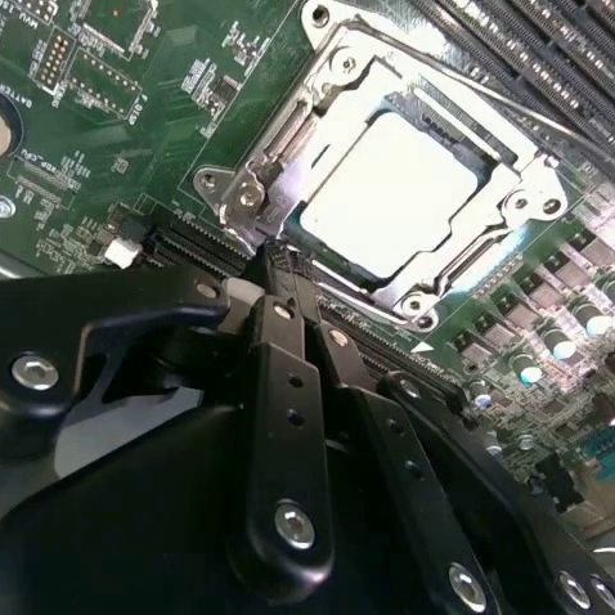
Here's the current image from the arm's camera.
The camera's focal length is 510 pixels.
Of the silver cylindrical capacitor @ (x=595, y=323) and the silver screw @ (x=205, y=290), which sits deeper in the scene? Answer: The silver cylindrical capacitor.
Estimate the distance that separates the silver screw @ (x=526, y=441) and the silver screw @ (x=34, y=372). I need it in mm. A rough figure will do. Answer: Approx. 218 millimetres.
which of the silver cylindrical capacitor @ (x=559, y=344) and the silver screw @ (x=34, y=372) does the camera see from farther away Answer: The silver cylindrical capacitor.
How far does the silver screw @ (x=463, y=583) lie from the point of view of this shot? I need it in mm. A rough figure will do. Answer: Approx. 65 millimetres.
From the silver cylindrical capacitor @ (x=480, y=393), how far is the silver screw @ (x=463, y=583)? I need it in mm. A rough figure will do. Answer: Approx. 148 millimetres.
